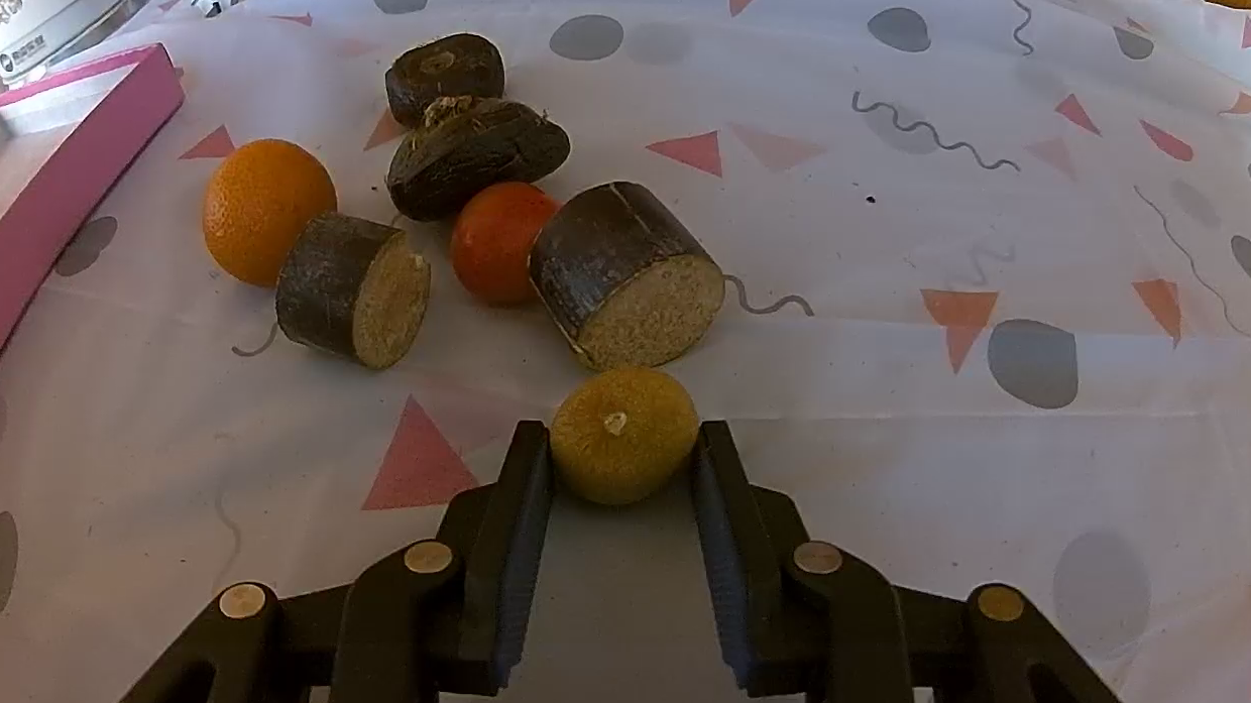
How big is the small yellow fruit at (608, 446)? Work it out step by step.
Real size ≈ 2.8 cm
Opposite edges: (569, 486), (676, 380)
Size in the image = √((676 - 569)² + (486 - 380)²) = 151 px
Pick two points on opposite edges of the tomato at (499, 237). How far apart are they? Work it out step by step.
Real size ≈ 3.0 cm
Opposite edges: (482, 300), (515, 181)
Size in the image = √((515 - 482)² + (300 - 181)²) = 123 px
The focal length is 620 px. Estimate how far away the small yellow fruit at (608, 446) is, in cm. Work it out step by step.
Distance from the camera = focal length · real size / size in the image = 620 · 2.8 / 151 = 11.5 cm
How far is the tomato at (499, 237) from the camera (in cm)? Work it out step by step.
Distance from the camera = focal length · real size / size in the image = 620 · 3.0 / 123 = 15.1 cm
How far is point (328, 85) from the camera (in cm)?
22.5
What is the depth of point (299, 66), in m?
0.234
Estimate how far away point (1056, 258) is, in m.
0.160
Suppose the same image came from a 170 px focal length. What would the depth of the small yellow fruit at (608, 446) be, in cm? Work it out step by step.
Distance from the camera = focal length · real size / size in the image = 170 · 2.8 / 151 = 3.2 cm
